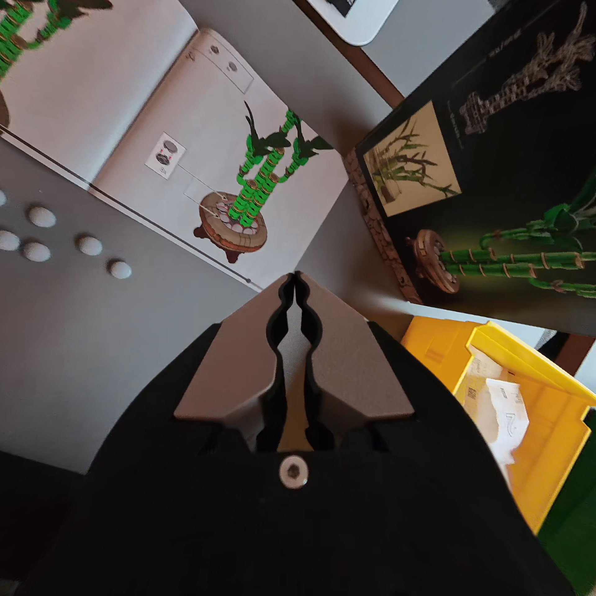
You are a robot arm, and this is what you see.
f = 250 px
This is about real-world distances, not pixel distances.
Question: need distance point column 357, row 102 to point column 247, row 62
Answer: around 4.6 inches

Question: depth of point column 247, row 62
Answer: around 9.3 inches

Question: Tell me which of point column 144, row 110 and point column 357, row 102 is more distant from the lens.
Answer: point column 357, row 102

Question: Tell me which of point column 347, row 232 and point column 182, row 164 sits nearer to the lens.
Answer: point column 182, row 164

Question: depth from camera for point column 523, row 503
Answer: around 11.5 inches

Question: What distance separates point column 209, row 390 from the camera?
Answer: around 2.8 inches

